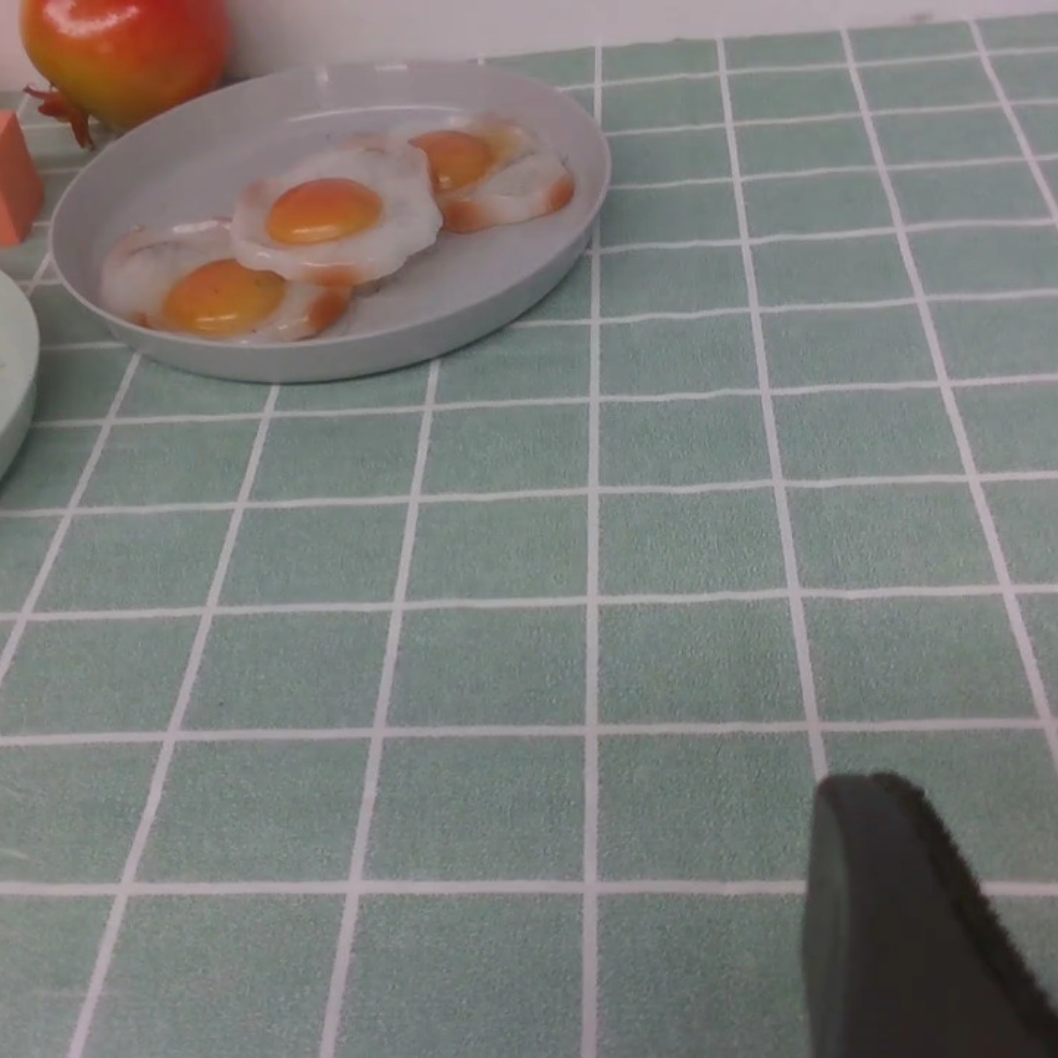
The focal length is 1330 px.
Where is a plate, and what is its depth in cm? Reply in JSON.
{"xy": [169, 174], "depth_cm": 49.5}
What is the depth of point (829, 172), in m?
0.457
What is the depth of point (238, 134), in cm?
51.0
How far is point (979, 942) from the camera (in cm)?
8.6
